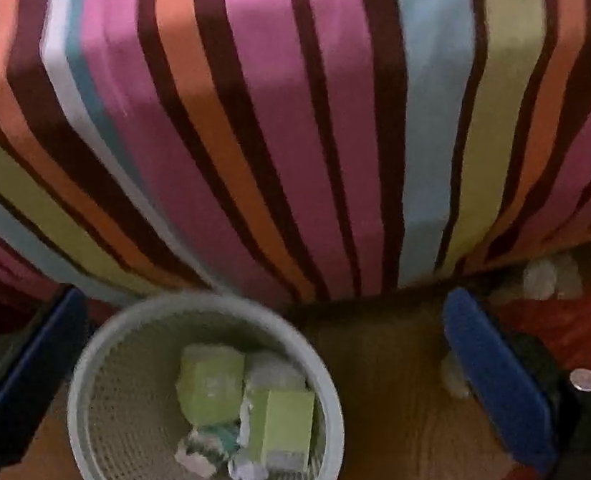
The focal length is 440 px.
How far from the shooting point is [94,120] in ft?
0.586

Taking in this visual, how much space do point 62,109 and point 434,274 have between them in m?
0.337

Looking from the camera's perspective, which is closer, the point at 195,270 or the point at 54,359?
the point at 54,359

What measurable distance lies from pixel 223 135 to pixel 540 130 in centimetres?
17.2

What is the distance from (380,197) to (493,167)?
7.1 centimetres

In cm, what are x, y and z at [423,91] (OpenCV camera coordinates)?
(5.8, -6.4, 18.1)

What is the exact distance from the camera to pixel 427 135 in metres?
0.208

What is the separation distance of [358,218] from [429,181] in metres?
0.051

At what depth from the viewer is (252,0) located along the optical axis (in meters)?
0.150

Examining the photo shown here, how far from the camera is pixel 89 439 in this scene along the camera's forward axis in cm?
36.1

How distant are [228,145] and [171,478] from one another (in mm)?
406

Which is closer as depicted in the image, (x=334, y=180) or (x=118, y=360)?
(x=334, y=180)

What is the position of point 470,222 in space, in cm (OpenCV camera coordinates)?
(12.5, -0.9, 29.8)

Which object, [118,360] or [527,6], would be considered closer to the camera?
[527,6]

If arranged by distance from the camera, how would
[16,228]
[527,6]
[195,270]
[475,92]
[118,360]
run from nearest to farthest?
[527,6] < [475,92] < [16,228] < [195,270] < [118,360]

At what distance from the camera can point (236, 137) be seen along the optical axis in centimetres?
19.8

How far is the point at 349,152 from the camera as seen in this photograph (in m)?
0.215

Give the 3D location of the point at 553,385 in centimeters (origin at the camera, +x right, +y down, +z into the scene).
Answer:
(5.1, 3.1, 7.3)

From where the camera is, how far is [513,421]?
3.12 inches

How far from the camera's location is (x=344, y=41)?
15.9cm

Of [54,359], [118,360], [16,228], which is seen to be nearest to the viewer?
[54,359]

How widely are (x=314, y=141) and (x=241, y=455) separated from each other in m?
0.406

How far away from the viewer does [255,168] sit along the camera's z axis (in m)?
0.218
